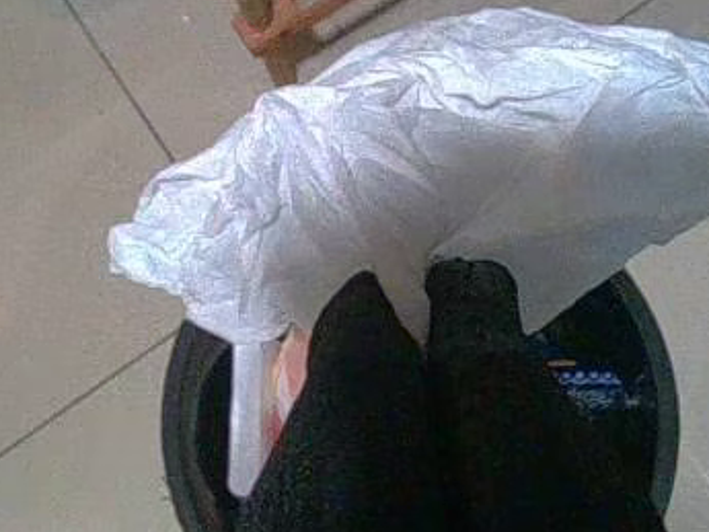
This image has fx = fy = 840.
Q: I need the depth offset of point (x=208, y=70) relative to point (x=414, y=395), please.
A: Around 70.1 centimeters.
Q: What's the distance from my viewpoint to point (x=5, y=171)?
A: Around 77.8 centimeters.
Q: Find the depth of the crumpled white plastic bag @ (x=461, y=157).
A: Around 10.8 centimeters.
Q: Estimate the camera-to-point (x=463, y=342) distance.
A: Around 7.7 centimeters.
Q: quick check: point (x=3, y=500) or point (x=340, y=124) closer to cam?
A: Point (x=340, y=124).
